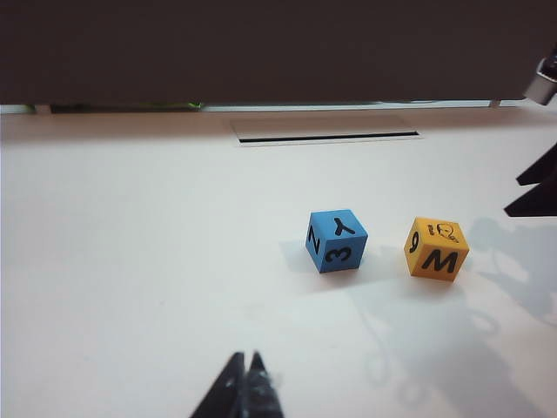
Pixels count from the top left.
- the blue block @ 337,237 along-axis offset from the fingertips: 29 cm
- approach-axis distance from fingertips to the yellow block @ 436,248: 30 cm
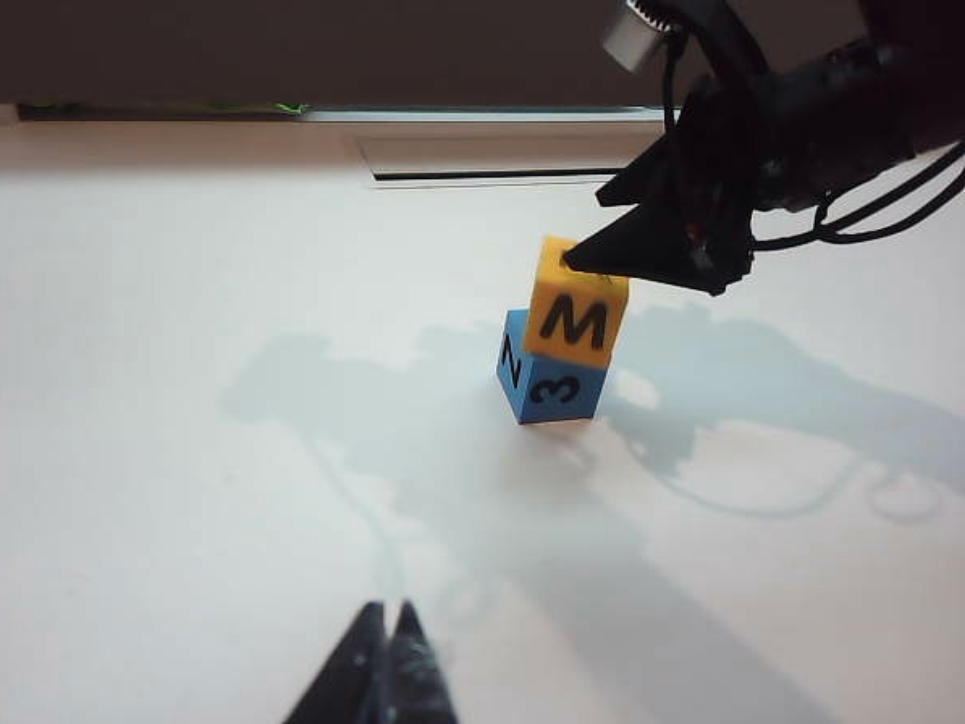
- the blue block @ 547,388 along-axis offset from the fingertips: 30 cm
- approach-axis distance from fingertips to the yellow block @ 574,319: 29 cm
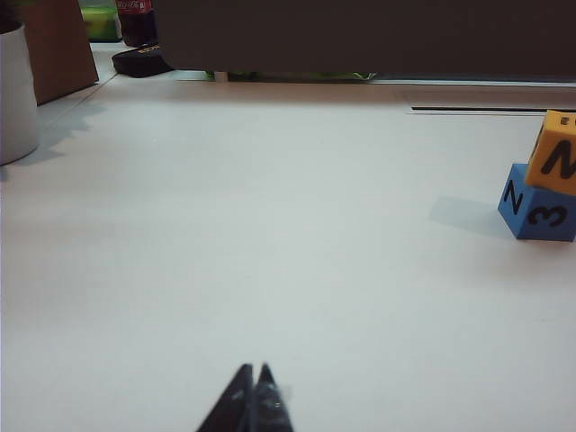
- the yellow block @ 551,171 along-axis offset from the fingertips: 24 cm
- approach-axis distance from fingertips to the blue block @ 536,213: 24 cm
